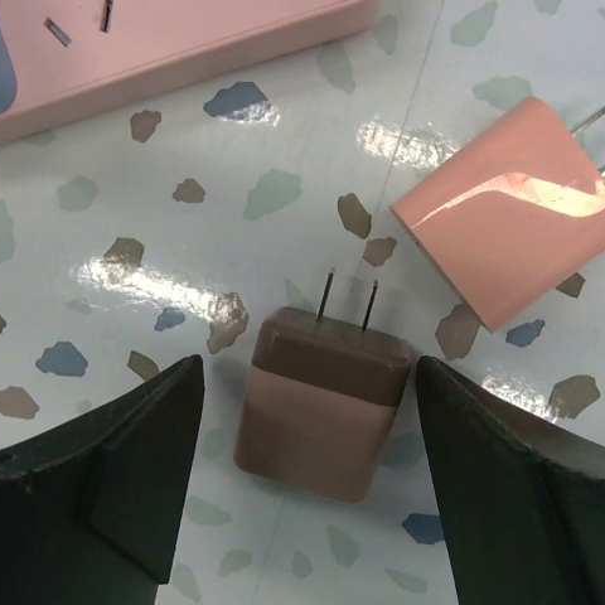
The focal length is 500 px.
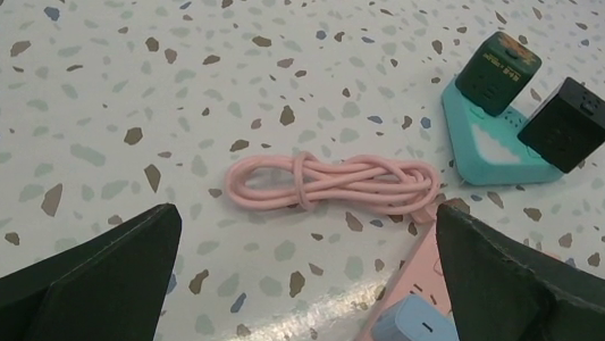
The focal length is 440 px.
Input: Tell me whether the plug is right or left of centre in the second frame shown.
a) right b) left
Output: a) right
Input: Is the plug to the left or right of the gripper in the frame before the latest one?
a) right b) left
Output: a) right
